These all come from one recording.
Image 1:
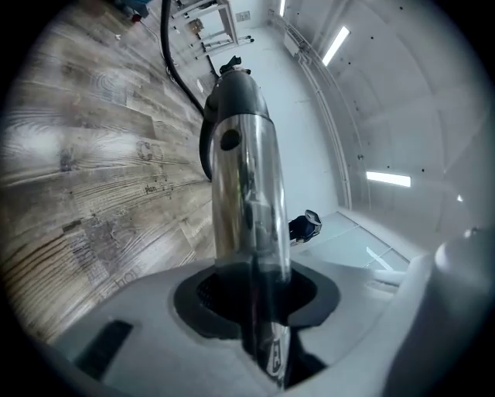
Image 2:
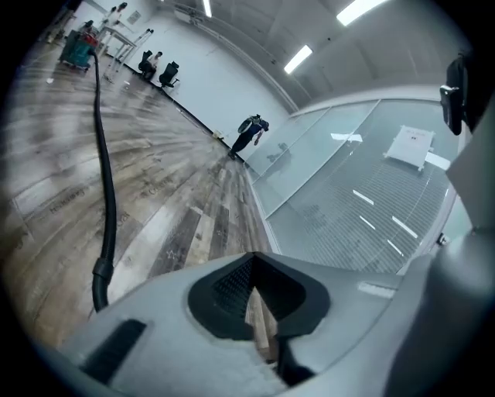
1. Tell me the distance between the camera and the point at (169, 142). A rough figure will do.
0.9 metres
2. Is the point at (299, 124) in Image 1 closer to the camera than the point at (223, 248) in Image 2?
nope
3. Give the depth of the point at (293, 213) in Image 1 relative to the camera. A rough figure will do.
3.7 metres
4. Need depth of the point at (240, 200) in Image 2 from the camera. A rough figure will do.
1.3 metres
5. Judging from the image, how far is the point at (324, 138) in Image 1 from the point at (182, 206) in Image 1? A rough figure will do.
4.2 metres
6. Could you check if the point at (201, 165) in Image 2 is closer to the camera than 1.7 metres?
yep
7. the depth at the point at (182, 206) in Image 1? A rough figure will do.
0.4 metres
